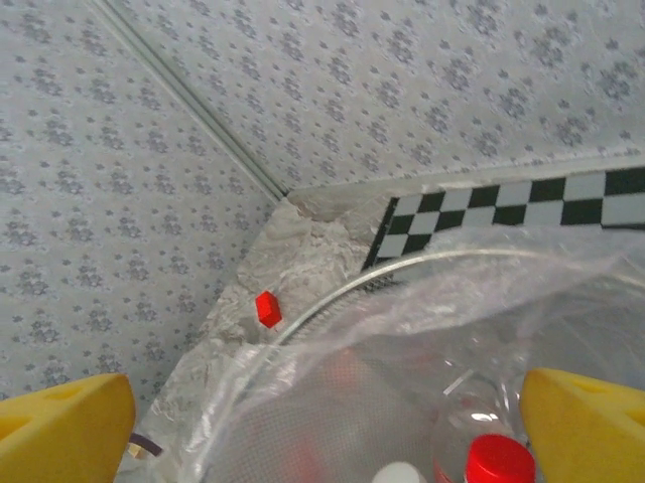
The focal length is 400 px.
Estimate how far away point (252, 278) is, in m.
0.82
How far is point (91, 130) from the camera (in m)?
0.72
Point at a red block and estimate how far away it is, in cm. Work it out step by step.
Pixel: (269, 316)
Opposite edges: (264, 292), (272, 326)
Apparent size = sqrt((272 - 264)^2 + (326 - 292)^2) = 35 px
Actual size ≈ 6.4 cm
Distance = focal length * actual size / apparent size = 400 * 6.4 / 35 = 73.1 cm
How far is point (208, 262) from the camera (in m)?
0.89
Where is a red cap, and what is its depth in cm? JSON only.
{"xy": [498, 460], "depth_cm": 18.6}
